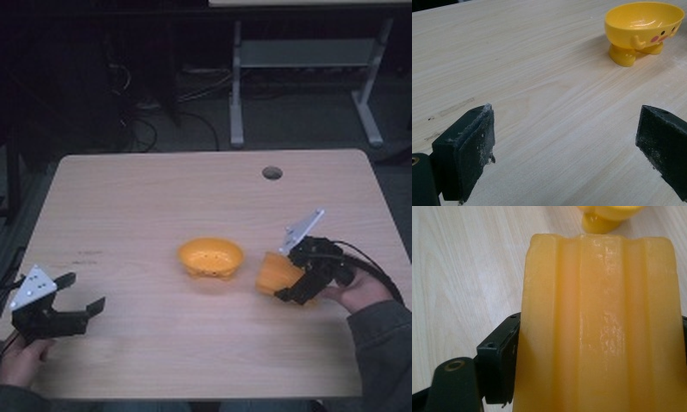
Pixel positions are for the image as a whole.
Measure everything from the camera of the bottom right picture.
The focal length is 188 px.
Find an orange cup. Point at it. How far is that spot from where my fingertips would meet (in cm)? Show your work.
Where the fingertips would meet: at (592, 319), depth: about 11.2 cm
Orange cup: at (602, 330), depth: about 7.5 cm
Ahead = object depth - fingertip depth = 7.5 - 11.2 = -3.7 cm
Right of the fingertips: about 0.1 cm
Down from the fingertips: about 0.2 cm
Distance = sqrt(ahead^2 + right^2 + down^2) = sqrt((-3.7)^2 + 0.1^2 + 0.2^2) = 3.7 cm
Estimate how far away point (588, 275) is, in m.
0.080
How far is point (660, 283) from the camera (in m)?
0.081
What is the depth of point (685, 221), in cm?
18.9
